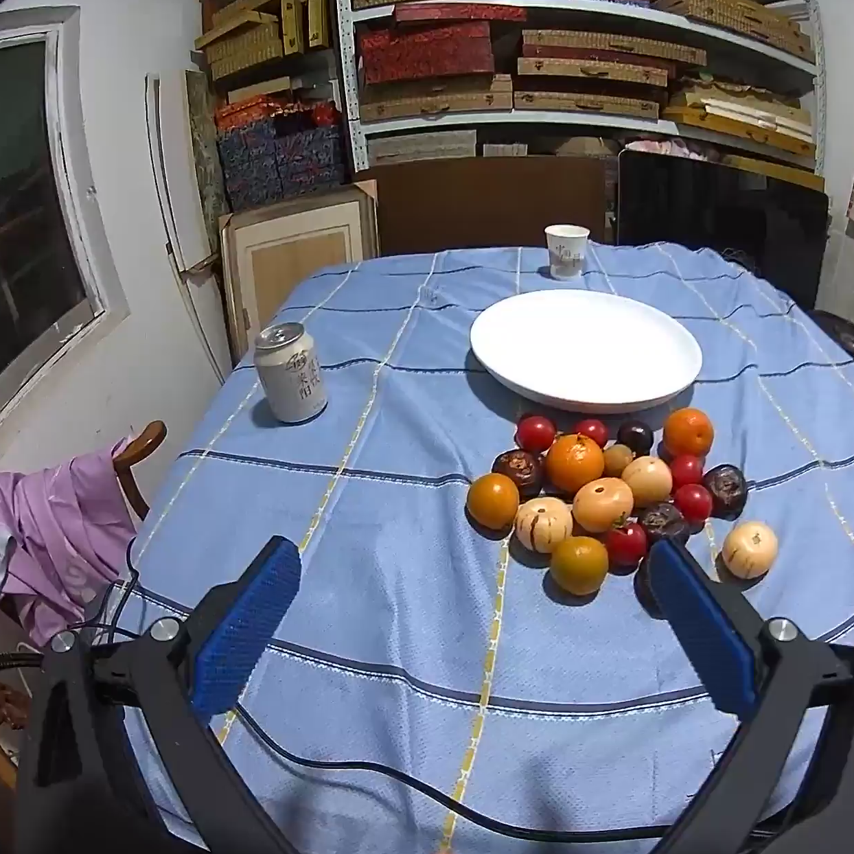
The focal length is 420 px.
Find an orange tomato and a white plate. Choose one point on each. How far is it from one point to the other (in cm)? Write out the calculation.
Orange tomato: at (576, 461), depth: about 30.8 cm
White plate: at (572, 349), depth: about 48.1 cm
Gap in the image plane: about 12.2 cm
Depth gap = 48.1 - 30.8 = 17.3 cm
Distance = sqrt(gap in the image plane^2 + depth gap^2) = sqrt(12.2^2 + 17.3^2) = 21.2 cm
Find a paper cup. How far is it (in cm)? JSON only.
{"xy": [568, 241], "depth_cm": 61.9}
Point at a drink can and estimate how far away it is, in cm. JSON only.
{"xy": [286, 362], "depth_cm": 37.0}
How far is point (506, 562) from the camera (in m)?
0.280
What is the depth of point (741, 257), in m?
1.314
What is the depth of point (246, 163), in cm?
129.0
